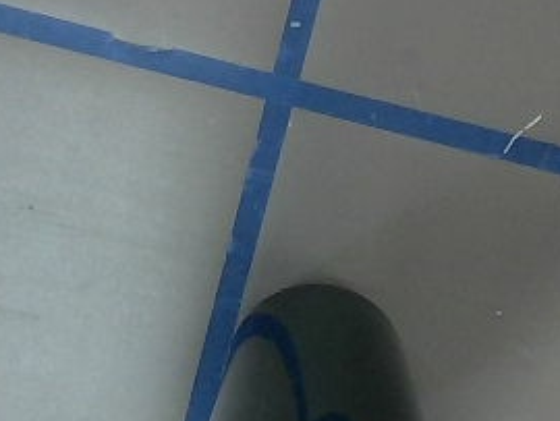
Prompt: How far does the camera sit from point <196, 218> (inches)? Return JSON.
Response: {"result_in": 13.9}

Prompt: Could you estimate how far point <395, 303> is from the camera (inches)? Return JSON.
Response: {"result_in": 14.1}

Prompt: Tell me the distance from the viewpoint to point <113, 52>. Use inches. Return JSON.
Response: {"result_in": 13.6}

Prompt: What is the depth value of point <108, 341> (inches)? Return JSON.
Response: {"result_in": 14.2}

Prompt: How far away from the viewer does point <164, 220> sit (inches)? Return JSON.
Response: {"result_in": 13.9}

Prompt: distance camera point <119, 117>
Use inches. Return JSON.
Response: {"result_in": 13.7}

Prompt: Does the gap between the lens and point <444, 334> exceed 10 in? Return JSON.
Response: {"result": true}

